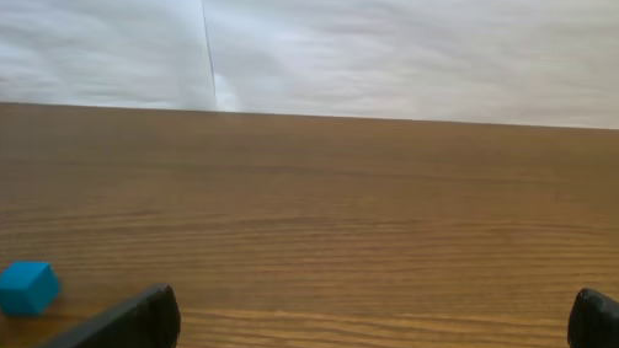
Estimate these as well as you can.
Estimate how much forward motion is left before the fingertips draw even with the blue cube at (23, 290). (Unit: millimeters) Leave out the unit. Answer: 139
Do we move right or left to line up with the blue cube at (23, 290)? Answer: left
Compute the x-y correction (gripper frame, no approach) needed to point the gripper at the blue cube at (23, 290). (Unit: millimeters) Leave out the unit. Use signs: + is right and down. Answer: (-253, 131)
